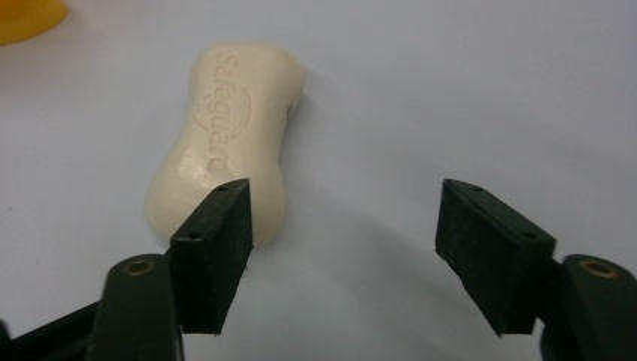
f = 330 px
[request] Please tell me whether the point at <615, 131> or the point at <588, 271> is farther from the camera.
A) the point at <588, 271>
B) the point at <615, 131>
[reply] B
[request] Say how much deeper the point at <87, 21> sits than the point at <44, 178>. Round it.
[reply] 4 cm
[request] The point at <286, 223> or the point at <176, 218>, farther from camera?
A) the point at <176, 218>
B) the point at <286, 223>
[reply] B
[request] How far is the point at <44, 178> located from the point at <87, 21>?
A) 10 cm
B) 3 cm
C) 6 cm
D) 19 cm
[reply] A
